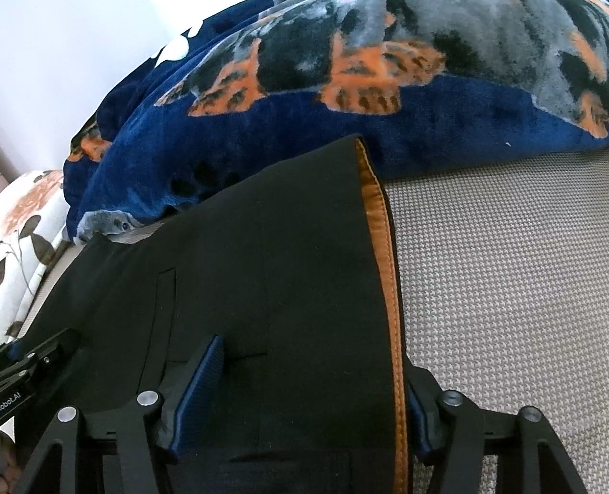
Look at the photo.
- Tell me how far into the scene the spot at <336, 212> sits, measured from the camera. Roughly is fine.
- About 11 centimeters.
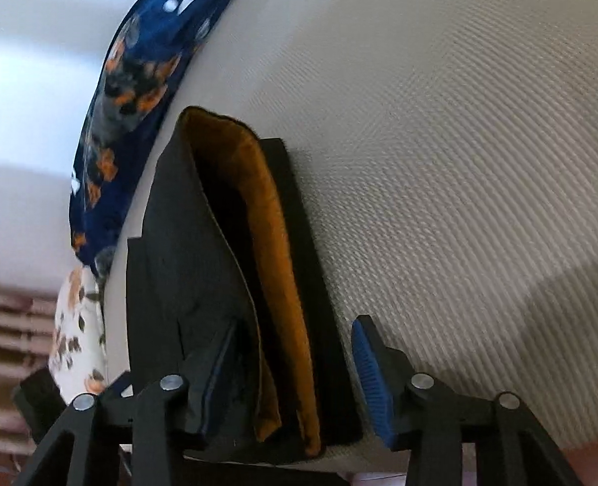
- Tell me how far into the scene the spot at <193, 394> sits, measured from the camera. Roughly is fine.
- About 7 centimeters.
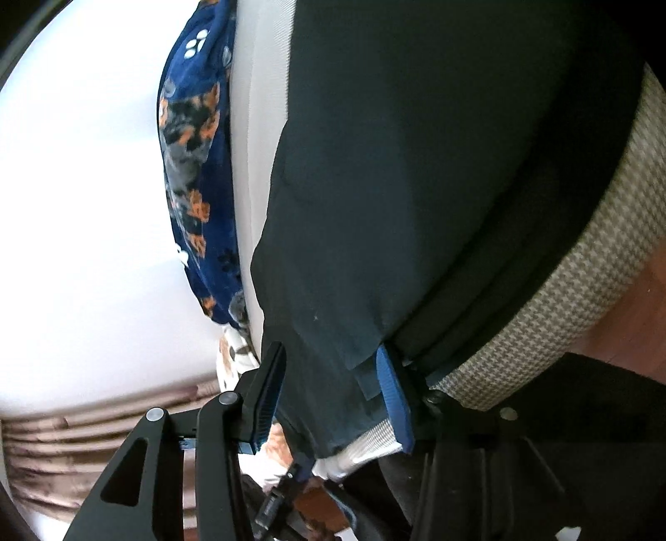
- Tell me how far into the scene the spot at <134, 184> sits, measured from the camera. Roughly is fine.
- About 48 centimeters.
